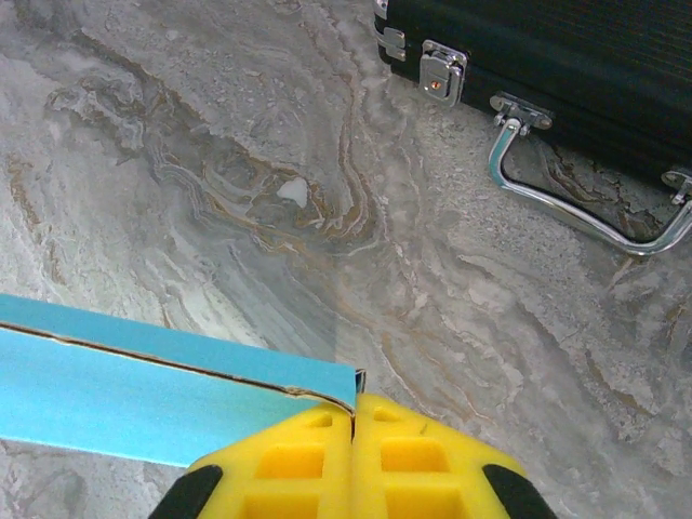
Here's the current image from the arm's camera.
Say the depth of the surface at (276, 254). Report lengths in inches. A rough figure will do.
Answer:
10
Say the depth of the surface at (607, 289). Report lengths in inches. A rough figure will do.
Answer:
9
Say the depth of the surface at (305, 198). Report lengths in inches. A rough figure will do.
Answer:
11
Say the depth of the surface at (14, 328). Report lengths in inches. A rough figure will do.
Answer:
4
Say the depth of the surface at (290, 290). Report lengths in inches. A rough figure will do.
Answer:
10
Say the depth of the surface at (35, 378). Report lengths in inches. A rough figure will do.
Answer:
4
